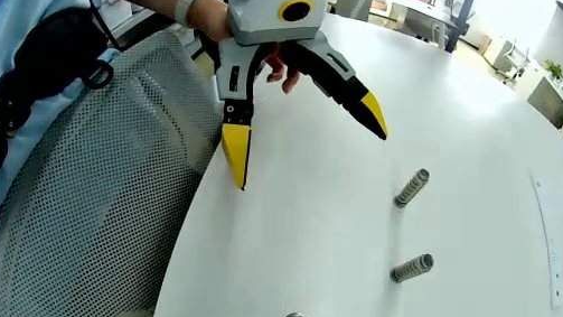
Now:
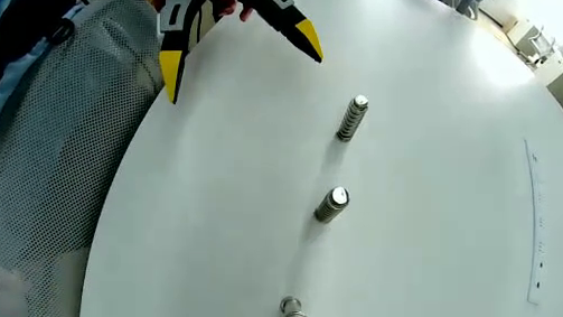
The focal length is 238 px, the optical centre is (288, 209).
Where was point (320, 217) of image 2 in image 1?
[396, 277]
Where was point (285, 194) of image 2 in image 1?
[360, 261]
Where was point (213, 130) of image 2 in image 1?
[278, 202]
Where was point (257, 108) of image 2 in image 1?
[317, 178]
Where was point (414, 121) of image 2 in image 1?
[445, 176]
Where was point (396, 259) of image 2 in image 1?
[452, 299]
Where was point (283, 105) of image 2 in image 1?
[340, 175]
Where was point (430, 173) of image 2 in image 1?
[464, 220]
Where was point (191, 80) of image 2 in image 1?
hidden
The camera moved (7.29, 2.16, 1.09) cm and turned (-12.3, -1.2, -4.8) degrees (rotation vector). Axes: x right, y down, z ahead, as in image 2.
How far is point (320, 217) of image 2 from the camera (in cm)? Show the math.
Same point in image 1: (396, 277)
Lens distortion: too large to triangulate
Depth ≈ 19.8 cm
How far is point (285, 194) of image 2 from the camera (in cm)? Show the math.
Same point in image 1: (360, 261)
Lens distortion: small
With the camera's turn undone = (360, 261) rotated by (12.3, 1.2, 4.8) degrees = (361, 215)
Disparity in x = 361 - 285 = 76 px
Pixels from centre = 361 - 288 = 73 px
Depth = (focal length × move right - pixels from centre × move ahead) / disparity = (238 × 7.29 - 73 × 1.09) / 76 = (1735.02 - 79.57) / 76 = 1655.45 / 76 = 21.8 cm
